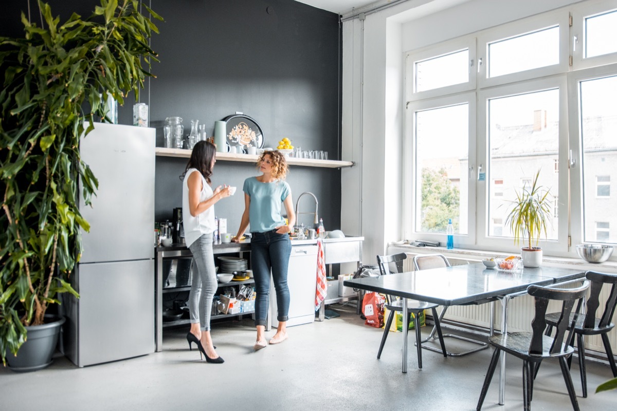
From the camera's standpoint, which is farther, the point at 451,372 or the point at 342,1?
the point at 342,1

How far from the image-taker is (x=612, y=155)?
13.0 ft

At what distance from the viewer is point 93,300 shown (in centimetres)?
353

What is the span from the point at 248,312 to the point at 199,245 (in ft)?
4.05

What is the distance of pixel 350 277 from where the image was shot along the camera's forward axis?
17.4ft

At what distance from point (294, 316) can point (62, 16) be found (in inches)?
131

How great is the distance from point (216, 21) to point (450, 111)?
2617mm

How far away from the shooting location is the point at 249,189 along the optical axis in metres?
4.17

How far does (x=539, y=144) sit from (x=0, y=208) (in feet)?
14.7

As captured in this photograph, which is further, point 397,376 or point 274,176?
point 274,176

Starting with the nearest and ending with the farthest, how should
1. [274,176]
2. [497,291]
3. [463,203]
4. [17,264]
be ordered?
[497,291]
[17,264]
[274,176]
[463,203]

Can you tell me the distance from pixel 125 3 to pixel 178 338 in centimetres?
273

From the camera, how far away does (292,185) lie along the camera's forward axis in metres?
5.53

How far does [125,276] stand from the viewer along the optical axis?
3.67m

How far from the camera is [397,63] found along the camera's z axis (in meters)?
5.58

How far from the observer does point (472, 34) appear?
4.93 meters

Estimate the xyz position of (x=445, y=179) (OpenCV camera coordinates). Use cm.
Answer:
(147, -28, 522)

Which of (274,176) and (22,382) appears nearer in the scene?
(22,382)

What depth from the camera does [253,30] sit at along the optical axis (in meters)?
5.20

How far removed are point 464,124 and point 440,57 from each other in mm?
831

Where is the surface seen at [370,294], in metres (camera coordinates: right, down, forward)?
(0.63, 0.89, 4.86)

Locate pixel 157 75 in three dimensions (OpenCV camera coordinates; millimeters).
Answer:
(-1404, -1204, 4504)

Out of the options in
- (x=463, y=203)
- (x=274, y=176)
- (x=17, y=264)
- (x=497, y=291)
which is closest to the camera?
(x=497, y=291)
